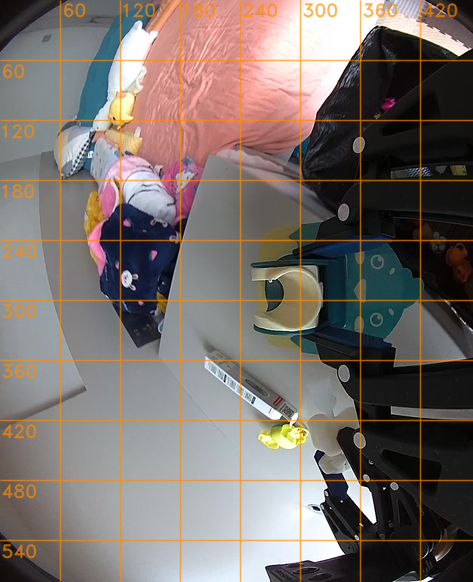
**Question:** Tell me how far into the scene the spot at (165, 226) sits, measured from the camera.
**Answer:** about 0.467 m

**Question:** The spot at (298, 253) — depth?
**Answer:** about 0.105 m

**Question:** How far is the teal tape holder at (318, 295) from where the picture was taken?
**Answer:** about 0.093 m

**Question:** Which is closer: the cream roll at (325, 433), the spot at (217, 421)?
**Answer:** the cream roll at (325, 433)

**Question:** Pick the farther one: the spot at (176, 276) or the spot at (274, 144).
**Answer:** the spot at (274, 144)

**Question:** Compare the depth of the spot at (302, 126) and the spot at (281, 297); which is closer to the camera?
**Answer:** the spot at (281, 297)

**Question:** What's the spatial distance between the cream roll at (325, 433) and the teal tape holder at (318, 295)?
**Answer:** about 0.124 m

